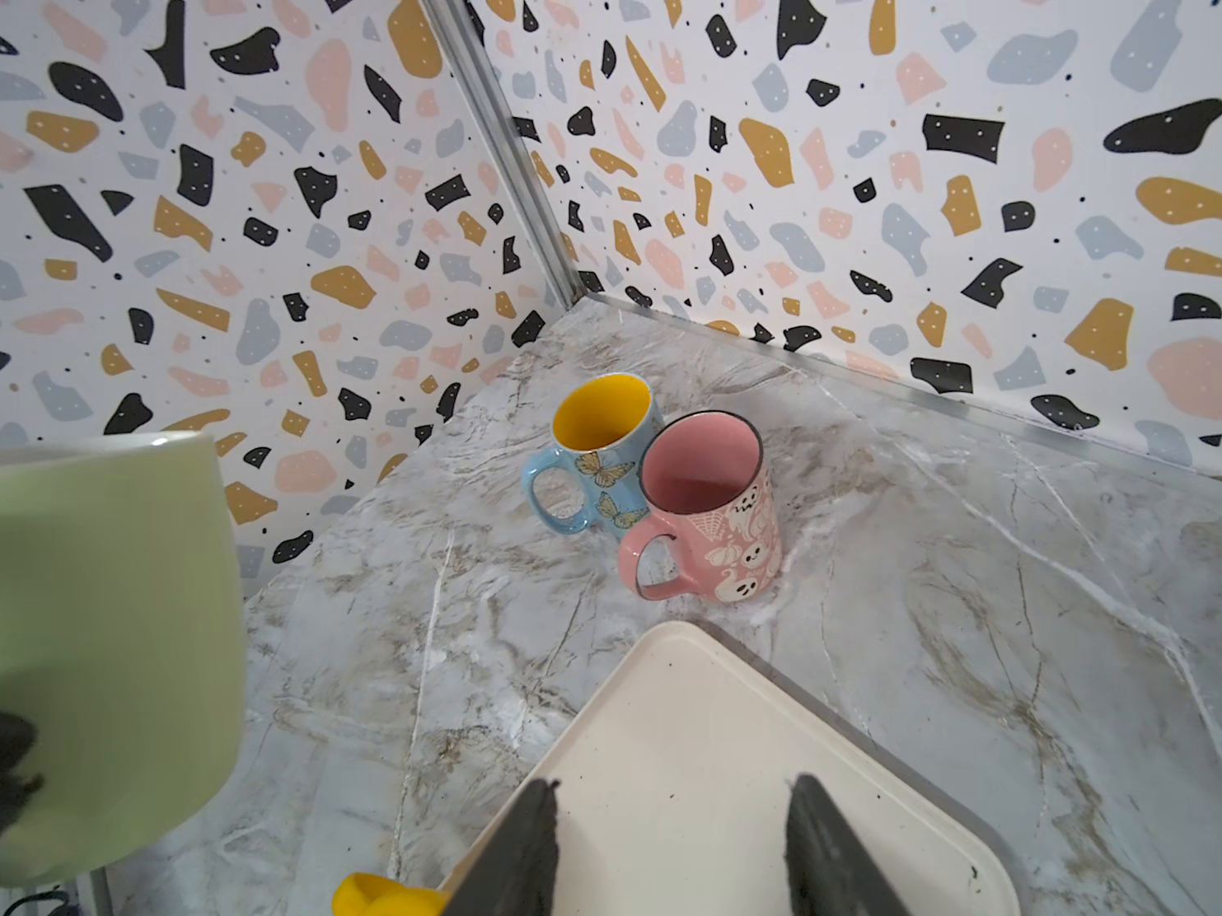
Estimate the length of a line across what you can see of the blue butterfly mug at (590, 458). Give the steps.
True size: about 13.0 cm
Endpoints: (580, 530), (603, 376)
Size in the image = sqrt((603 - 580)^2 + (530 - 376)^2) = 156 px
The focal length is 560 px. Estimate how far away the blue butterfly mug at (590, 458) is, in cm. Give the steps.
Distance = focal length * true size / size in the image = 560 * 13.0 / 156 = 46.7 cm
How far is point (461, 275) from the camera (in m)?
0.715
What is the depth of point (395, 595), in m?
0.541
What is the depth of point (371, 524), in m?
0.617
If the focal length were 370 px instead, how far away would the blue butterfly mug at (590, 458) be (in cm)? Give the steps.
Distance = focal length * true size / size in the image = 370 * 13.0 / 156 = 30.8 cm
